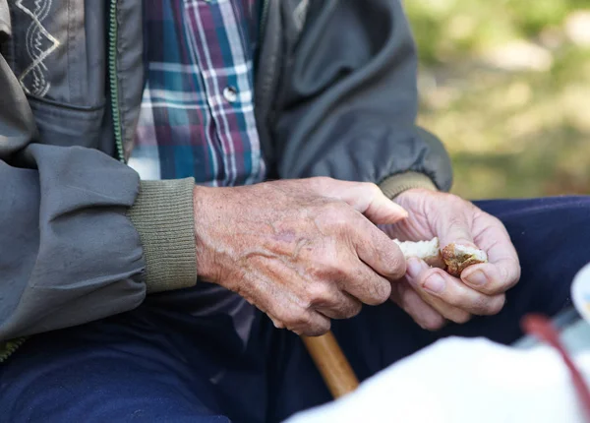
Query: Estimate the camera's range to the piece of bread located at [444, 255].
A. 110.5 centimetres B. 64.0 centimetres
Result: B
